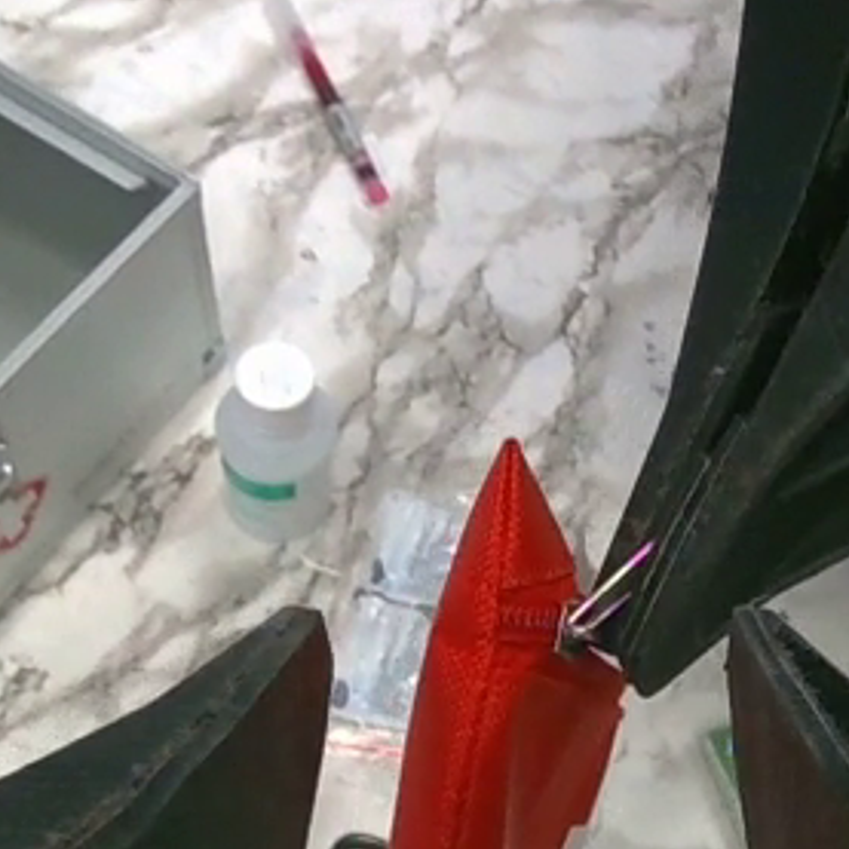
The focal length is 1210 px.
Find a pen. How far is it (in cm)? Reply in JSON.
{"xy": [283, 16], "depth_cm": 63.7}
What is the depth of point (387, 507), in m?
0.512
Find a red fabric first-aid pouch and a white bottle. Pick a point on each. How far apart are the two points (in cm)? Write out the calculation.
Red fabric first-aid pouch: at (516, 721), depth ~ 17.8 cm
White bottle: at (277, 415), depth ~ 42.6 cm
Difference across the image ~ 11.5 cm
Depth difference = 42.6 - 17.8 = 24.8 cm
Distance = sqrt(difference across the image**2 + depth difference**2) = sqrt(11.5**2 + 24.8**2) = 27.3 cm
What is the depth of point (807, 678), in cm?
11.7
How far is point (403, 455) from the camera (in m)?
0.535
